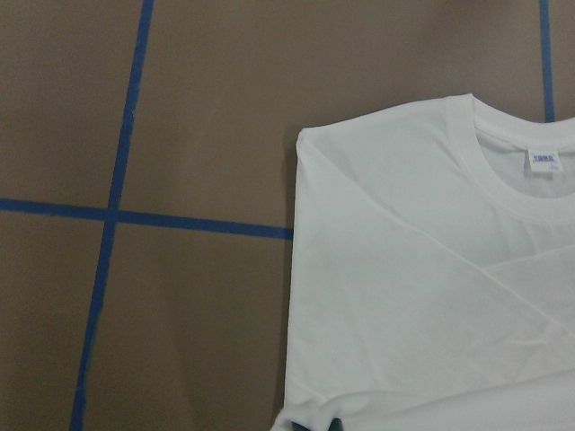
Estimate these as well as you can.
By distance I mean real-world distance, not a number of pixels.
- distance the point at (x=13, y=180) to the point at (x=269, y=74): 23.9 centimetres
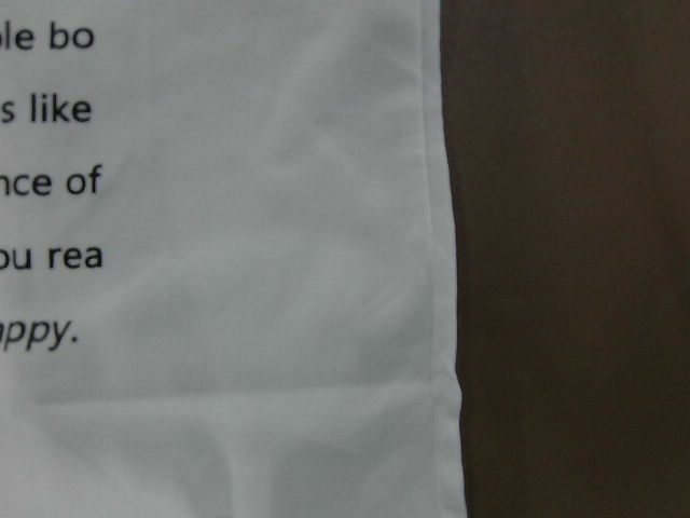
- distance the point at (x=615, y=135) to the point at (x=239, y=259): 12.0 centimetres
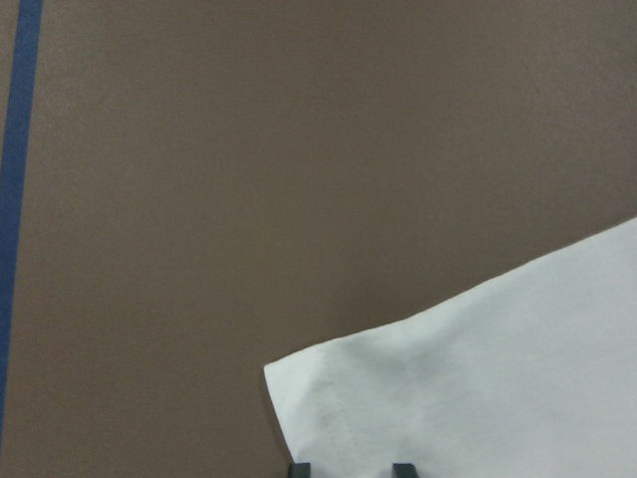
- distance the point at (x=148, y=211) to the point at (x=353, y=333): 8.9 centimetres
